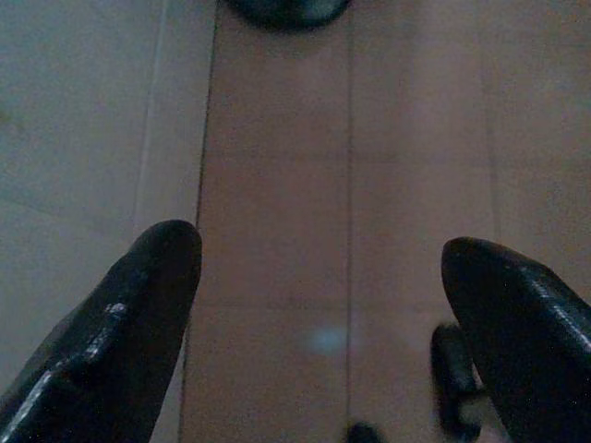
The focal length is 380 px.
How far does point (x=122, y=301) lie from the point of view of this shot?
A. 6.3 cm B. 9.6 cm
A. 6.3 cm

How far does point (x=321, y=240) lie from the point of view of this shot?
A. 68.5 cm B. 36.1 cm
A. 68.5 cm

How far does point (x=359, y=41) lie from the point of view of this shot?
A. 75.7 cm B. 129.1 cm
A. 75.7 cm

How far does point (x=283, y=430) lie from the point of view of this shot?
A. 94.2 cm B. 62.9 cm
B. 62.9 cm

